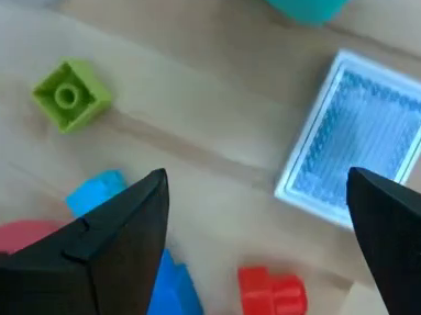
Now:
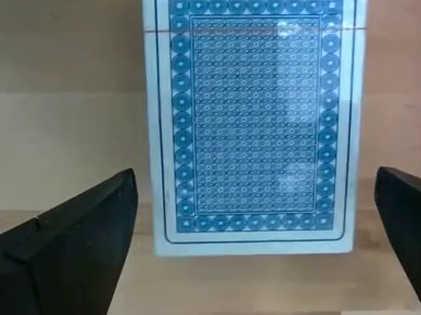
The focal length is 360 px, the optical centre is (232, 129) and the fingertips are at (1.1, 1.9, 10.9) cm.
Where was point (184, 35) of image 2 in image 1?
[343, 91]
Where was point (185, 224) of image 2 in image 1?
[297, 185]
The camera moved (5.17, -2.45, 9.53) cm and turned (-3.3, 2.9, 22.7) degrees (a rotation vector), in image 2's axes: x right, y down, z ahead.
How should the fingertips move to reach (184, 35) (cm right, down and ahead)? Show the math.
Match in image 1: (343, 91)
Lens distortion: small
With the camera's turn undone = (343, 91) rotated by (3.3, -2.9, -22.7) degrees = (298, 35)
Shift in x = 298 - 184 = 114 px
Pixels from centre = 298 - 232 = 66 px
Depth = (focal length * move right - pixels from centre * move ahead) / shift = (360 * 5.17 - 66 * 9.53) / 114 = (1861.2 - 628.98) / 114 = 1232.22 / 114 = 10.8 cm
Right of the camera = (x - centre x) * depth / focal length = (184 - 232) * 10.8 / 360 = -1.4 cm
Down from the camera = (y - centre y) * depth / focal length = (35 - 129) * 10.8 / 360 = -2.8 cm
From the fingertips = (right, down, depth) - fingertips = (-1.4, -2.8, 10.8) - (1.1, 1.9, 10.9) = (-2.5, -4.7, -0.1) cm
Between the fingers? no
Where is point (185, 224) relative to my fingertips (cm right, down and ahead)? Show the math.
Match in image 1: (297, 185)
Lens distortion: small
With the camera's turn undone = (297, 185) rotated by (3.3, -2.9, -22.7) degrees = (291, 139)
Shift in x = 291 - 185 = 106 px
Pixels from centre = 291 - 232 = 59 px
Depth = (focal length * move right - pixels from centre * move ahead) / shift = (360 * 5.17 - 59 * 9.53) / 106 = (1861.2 - 562.27) / 106 = 1298.93 / 106 = 12.3 cm
Right of the camera = (x - centre x) * depth / focal length = (185 - 232) * 12.3 / 360 = -1.6 cm
Down from the camera = (y - centre y) * depth / focal length = (224 - 129) * 12.3 / 360 = 3.2 cm
From the fingertips = (right, down, depth) - fingertips = (-1.6, 3.2, 12.3) - (1.1, 1.9, 10.9) = (-2.7, 1.3, 1.4) cm
Between the fingers? no
